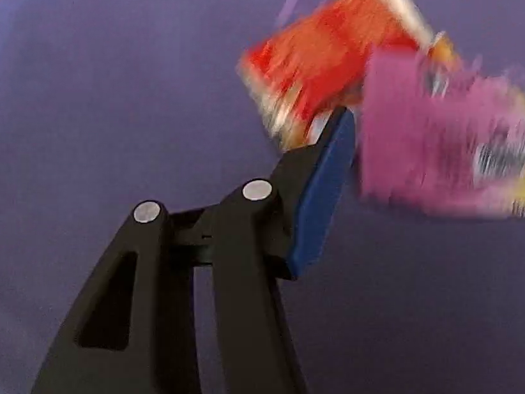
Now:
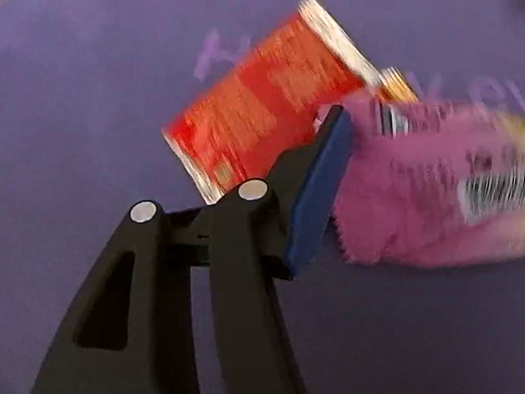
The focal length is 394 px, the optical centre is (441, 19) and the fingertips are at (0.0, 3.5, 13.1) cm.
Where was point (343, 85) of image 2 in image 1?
[401, 41]
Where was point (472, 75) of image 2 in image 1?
[507, 60]
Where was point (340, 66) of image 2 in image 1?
[401, 25]
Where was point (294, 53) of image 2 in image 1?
[365, 9]
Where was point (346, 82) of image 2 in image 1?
[403, 38]
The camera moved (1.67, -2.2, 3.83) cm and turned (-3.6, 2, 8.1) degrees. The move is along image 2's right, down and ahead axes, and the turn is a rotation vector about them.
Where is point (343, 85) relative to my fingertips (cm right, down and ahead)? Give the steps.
Same point in image 1: (401, 41)
Lens distortion: small
Corrected for the turn = (401, 41) rotated by (3.6, -2, -8.1) degrees = (389, 23)
Disparity in y = 23 - 85 = -62 px
Pixels from centre = 23 - 19 = 4 px
Depth = (focal length × move down - pixels from centre × move ahead) / disparity = (394 × (-2.2) - 4 × 3.83) / (-62) = (-866.8 - 15.32) / (-62) = -882.12 / (-62) = 14.2 cm
Right of the camera = (x - centre x) × depth / focal length = (343 - 441) × 14.2 / 394 = -3.5 cm
Down from the camera = (y - centre y) × depth / focal length = (85 - 19) × 14.2 / 394 = 2.4 cm
Offset = (right, down, depth) - fingertips = (-3.5, 2.4, 14.2) - (0.0, 3.5, 13.1) = (-3.5, -1.1, 1.1) cm
Is that point where the fingertips would close? maybe
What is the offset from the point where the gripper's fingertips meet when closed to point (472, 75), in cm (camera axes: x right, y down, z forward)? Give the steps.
Same point in image 1: (507, 60)
Lens distortion: small
Corrected for the turn = (507, 60) rotated by (3.6, -2, -8.1) degrees = (496, 26)
Disparity in y = 26 - 75 = -49 px
Pixels from centre = 26 - 19 = 7 px
Depth = (focal length × move down - pixels from centre × move ahead) / disparity = (394 × (-2.2) - 7 × 3.83) / (-49) = (-866.8 - 26.81) / (-49) = -893.61 / (-49) = 18.2 cm
Right of the camera = (x - centre x) × depth / focal length = (472 - 441) × 18.2 / 394 = 1.4 cm
Down from the camera = (y - centre y) × depth / focal length = (75 - 19) × 18.2 / 394 = 2.6 cm
Offset = (right, down, depth) - fingertips = (1.4, 2.6, 18.2) - (0.0, 3.5, 13.1) = (1.4, -0.9, 5.1) cm
Is that point where the fingertips would close? no
